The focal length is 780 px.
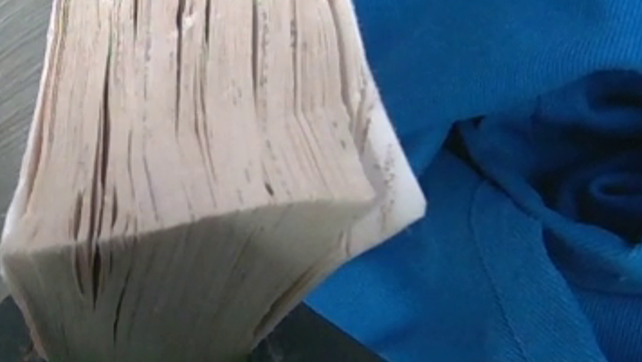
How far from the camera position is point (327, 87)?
101mm

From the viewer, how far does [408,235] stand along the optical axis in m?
0.304

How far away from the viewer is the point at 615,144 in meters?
0.262

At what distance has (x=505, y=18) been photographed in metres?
0.248

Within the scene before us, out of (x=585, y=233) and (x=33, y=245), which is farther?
(x=585, y=233)

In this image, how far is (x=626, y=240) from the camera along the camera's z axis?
0.217 metres

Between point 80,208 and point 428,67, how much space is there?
0.194 m

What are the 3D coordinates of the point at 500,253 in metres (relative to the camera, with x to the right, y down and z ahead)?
(0.050, 0.021, 0.240)

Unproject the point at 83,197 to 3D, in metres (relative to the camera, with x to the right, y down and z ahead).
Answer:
(-0.027, 0.002, 0.086)

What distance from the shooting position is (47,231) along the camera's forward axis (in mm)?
84

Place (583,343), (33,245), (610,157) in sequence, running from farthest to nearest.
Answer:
(610,157) > (583,343) > (33,245)

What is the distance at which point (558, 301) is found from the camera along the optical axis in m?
0.218

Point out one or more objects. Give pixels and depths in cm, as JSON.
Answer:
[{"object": "page block", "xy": [199, 42], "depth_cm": 9.8}]

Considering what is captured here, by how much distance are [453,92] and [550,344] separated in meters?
0.082

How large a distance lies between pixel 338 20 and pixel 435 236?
19.0 cm

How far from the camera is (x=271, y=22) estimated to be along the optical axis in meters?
0.103
